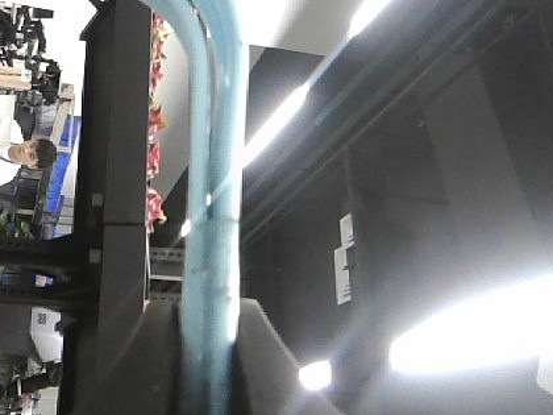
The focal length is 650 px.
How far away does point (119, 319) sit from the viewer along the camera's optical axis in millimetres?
1415

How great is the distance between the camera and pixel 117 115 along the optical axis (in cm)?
159.2

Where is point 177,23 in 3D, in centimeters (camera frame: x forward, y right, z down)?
(11.3, -1.8, -3.3)

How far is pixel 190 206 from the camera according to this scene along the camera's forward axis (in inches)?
4.27

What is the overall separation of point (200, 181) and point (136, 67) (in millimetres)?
1635

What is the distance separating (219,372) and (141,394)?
0.081ft

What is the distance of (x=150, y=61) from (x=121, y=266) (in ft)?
1.871

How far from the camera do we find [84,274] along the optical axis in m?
1.738

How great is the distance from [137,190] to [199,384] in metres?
1.473

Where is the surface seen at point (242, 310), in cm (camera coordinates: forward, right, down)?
(11.2, -0.6, 1.8)

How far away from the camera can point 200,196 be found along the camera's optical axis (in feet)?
0.365

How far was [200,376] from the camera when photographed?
9.7 cm

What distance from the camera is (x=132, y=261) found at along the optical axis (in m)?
1.468

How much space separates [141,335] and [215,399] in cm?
1.5

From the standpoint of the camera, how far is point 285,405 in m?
0.084

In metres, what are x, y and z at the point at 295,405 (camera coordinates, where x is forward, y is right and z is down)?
(0.084, 0.002, 0.025)

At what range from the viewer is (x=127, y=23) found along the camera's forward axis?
5.553 feet
